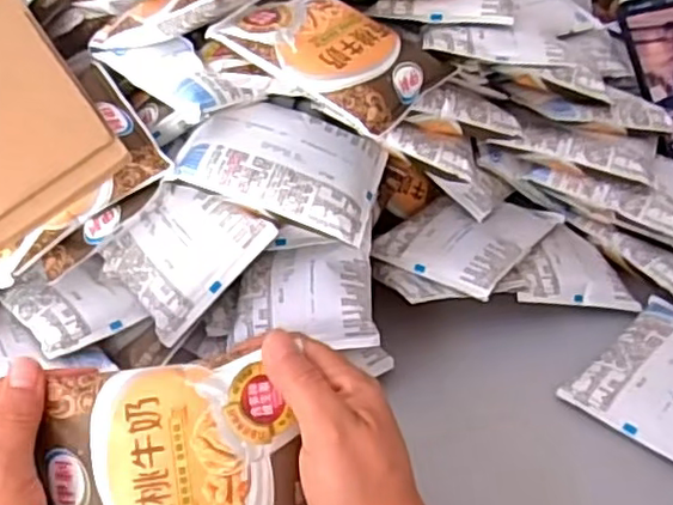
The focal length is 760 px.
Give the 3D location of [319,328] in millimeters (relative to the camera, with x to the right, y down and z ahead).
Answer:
(-11, 48, 480)

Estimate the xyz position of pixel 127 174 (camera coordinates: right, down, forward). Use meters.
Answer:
(-0.132, -0.049, 0.472)

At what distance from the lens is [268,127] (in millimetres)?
495

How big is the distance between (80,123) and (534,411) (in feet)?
1.140

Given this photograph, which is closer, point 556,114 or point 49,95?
point 49,95

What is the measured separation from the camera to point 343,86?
44.0cm

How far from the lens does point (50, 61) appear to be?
0.476 meters

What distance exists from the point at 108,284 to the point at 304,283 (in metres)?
0.134

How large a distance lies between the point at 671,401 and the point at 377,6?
12.88 inches

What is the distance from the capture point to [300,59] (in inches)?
17.54

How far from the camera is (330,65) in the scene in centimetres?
44.5

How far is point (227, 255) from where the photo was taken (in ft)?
1.558

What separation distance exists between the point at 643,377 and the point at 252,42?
329 mm

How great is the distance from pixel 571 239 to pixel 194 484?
14.88 inches

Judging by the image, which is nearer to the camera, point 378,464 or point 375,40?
point 378,464

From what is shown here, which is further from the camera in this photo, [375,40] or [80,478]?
[375,40]

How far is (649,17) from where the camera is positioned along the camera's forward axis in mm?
669

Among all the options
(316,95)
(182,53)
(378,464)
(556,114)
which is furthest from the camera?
(556,114)

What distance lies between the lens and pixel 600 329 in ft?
1.831

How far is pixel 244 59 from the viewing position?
459mm

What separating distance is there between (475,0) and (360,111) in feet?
0.511

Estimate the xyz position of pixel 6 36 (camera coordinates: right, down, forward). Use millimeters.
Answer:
(-217, -142, 486)

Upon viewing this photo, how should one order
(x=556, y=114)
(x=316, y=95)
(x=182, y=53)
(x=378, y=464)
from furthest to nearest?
(x=556, y=114) → (x=182, y=53) → (x=316, y=95) → (x=378, y=464)
